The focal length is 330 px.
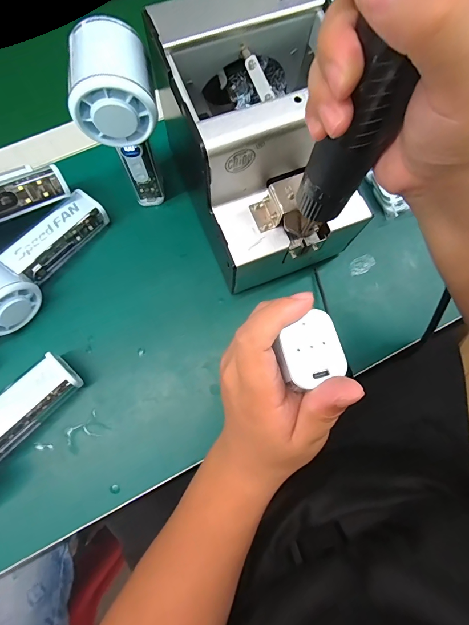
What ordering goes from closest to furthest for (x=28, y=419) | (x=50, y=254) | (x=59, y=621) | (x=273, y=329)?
(x=273, y=329) → (x=28, y=419) → (x=50, y=254) → (x=59, y=621)

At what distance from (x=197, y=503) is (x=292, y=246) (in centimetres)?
20.2

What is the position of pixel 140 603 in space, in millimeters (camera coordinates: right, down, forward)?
(-62, 191, 218)

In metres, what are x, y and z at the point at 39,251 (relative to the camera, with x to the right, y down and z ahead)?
(-0.179, -0.056, 0.305)

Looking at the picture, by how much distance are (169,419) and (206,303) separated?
0.117 metres

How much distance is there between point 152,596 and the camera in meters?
0.216

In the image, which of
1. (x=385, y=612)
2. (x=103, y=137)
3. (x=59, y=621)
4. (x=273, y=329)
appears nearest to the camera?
(x=273, y=329)

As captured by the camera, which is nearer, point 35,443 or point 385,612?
point 385,612

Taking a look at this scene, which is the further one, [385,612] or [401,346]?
[401,346]

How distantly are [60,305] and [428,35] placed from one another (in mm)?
334

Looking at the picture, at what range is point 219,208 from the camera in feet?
0.879

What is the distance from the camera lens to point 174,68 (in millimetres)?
221

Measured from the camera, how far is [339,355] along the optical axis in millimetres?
171

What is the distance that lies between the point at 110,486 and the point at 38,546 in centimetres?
8.4

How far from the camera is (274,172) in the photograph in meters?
0.274

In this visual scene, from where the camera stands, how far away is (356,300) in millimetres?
345

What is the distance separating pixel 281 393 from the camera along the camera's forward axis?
0.176m

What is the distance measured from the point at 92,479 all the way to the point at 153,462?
5.5 cm

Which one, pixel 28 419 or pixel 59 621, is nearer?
pixel 28 419

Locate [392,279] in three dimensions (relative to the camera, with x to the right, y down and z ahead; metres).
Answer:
(0.161, -0.034, 0.339)

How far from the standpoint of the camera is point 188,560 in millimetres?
217

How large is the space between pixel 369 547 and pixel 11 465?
0.304 metres

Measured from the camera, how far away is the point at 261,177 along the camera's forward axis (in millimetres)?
272
